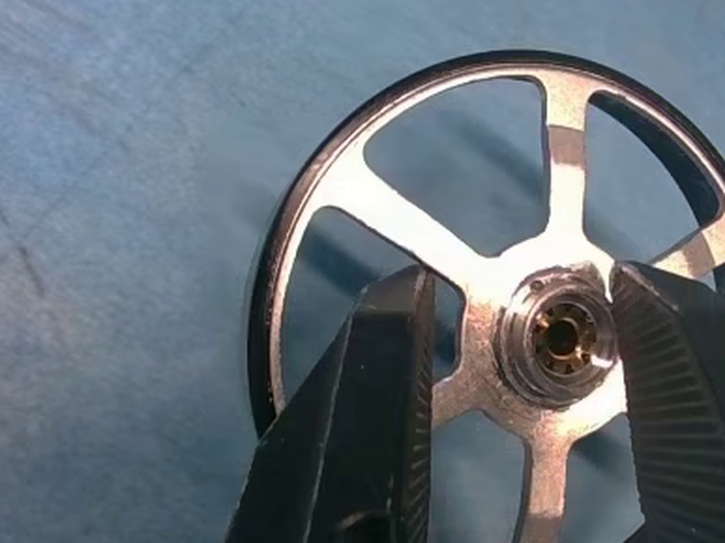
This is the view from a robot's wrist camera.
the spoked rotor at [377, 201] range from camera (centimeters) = 9.6
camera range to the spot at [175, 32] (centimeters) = 12.4
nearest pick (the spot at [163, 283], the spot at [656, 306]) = spot at [656, 306]
